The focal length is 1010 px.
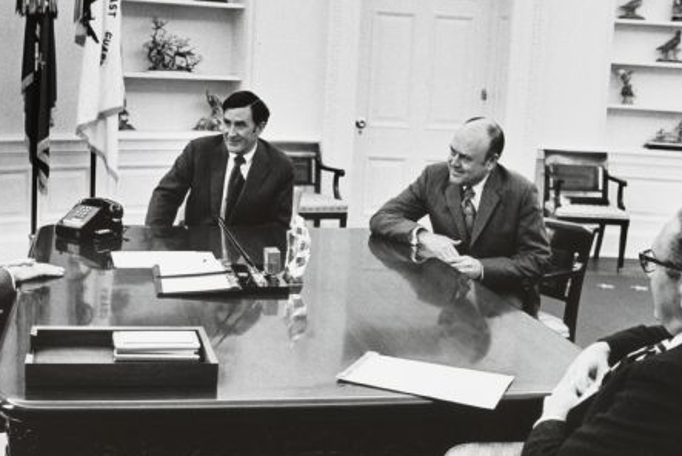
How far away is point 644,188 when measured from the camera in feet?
25.6

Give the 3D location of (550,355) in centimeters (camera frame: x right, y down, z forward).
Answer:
(47, 29, 229)

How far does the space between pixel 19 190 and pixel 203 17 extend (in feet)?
6.02

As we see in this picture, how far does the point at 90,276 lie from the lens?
291cm

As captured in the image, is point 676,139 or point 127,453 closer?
point 127,453

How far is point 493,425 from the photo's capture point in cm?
204

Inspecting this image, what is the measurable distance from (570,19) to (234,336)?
5.84 meters

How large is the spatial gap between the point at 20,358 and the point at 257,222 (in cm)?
218

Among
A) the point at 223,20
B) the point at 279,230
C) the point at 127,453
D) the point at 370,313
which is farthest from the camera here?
the point at 223,20

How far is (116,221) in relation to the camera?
3.63 m

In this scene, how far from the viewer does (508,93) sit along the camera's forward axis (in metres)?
7.42

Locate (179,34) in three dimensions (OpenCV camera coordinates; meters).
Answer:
(-1.13, -1.35, 6.96)

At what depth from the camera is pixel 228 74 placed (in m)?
7.17

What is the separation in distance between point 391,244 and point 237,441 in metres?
1.88

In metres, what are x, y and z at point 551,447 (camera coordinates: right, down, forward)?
(0.34, 0.36, 1.67)

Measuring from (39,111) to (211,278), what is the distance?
3.05 metres

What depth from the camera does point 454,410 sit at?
1953 millimetres

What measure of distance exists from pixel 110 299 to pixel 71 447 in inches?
32.8

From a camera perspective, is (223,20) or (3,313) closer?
(3,313)

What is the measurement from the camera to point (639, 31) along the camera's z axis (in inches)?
308

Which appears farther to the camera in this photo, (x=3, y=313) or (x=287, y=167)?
(x=287, y=167)

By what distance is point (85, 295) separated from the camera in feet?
8.74

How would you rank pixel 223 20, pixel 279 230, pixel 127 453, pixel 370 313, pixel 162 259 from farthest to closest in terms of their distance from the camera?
1. pixel 223 20
2. pixel 279 230
3. pixel 162 259
4. pixel 370 313
5. pixel 127 453
